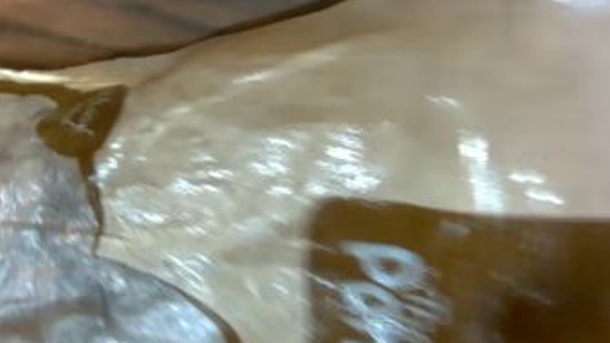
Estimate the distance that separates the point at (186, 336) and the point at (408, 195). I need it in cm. That's roughly 7.0 cm.
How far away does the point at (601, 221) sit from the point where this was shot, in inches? 6.1 in from the camera.
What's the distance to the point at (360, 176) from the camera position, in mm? 146 mm or so.
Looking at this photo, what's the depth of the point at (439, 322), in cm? 15.6 cm from the camera.
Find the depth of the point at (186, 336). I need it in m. 0.158 m or so.
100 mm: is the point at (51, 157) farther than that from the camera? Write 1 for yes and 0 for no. 1
